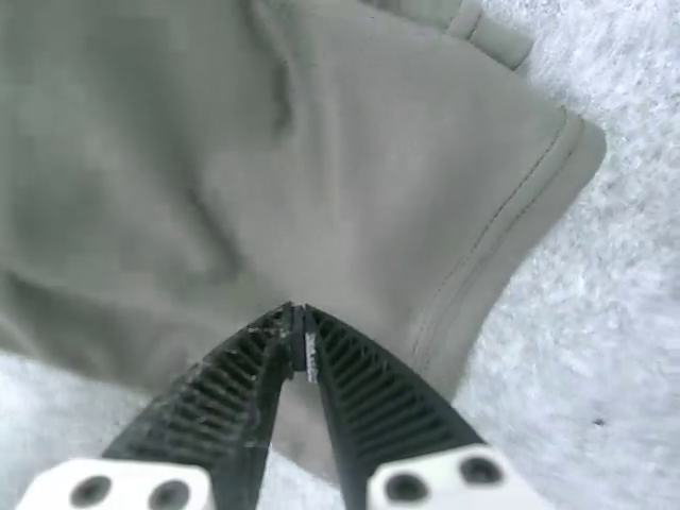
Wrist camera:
(1) Find the distance between the spot at pixel 310,270 and the camera.
Solution: 17.2 cm.
(2) depth of the spot at pixel 444,329
Solution: 16.9 cm.
(3) Which one is less deep in the scene, the spot at pixel 445,257 or the spot at pixel 661,480?
Solution: The spot at pixel 445,257.
(4) What's the depth to the spot at pixel 347,102?
Solution: 15.0 cm.
(5) Can you tell how far the spot at pixel 353,295 is from the camera?
Solution: 17.0 cm.
